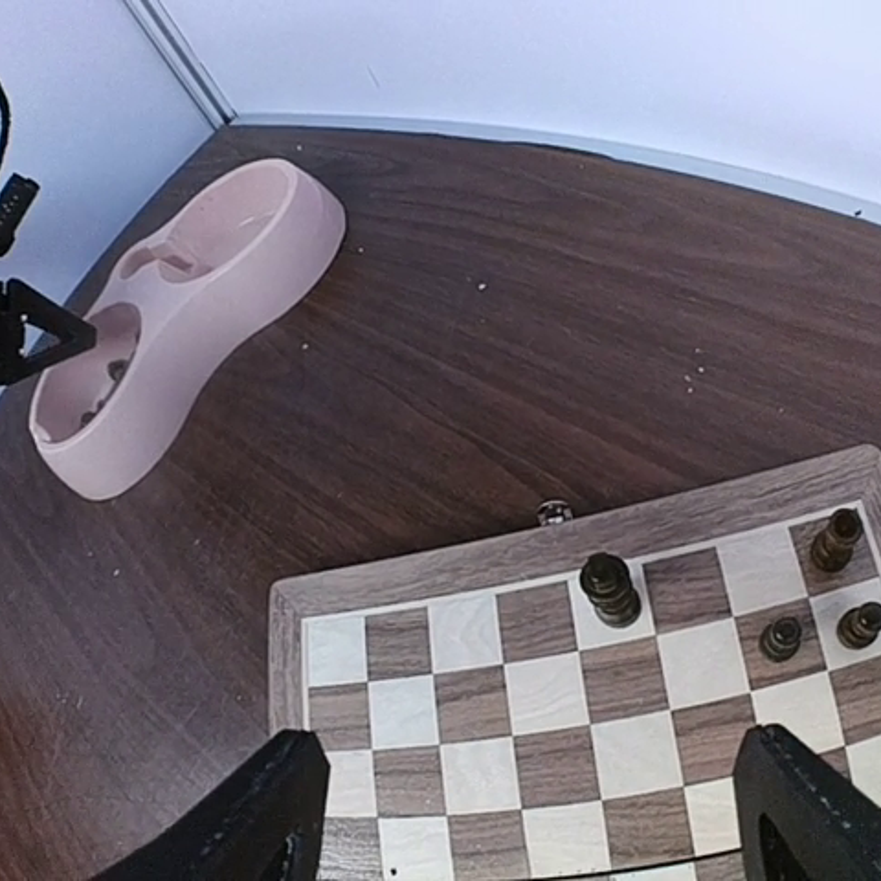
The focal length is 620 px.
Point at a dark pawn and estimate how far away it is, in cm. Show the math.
Pixel: (604, 579)
Endpoints: (591, 601), (631, 578)
Apparent span = √((631 - 591)² + (601 - 578)²) = 46 px
Real span ≈ 1.5 cm
Depth = focal length × real span / apparent span = 620 × 1.5 / 46 = 20.2 cm
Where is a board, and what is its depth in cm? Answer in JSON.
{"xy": [509, 735], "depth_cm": 22.2}
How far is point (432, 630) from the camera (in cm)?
25.1
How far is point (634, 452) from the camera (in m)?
0.293
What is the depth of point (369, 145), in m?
0.493
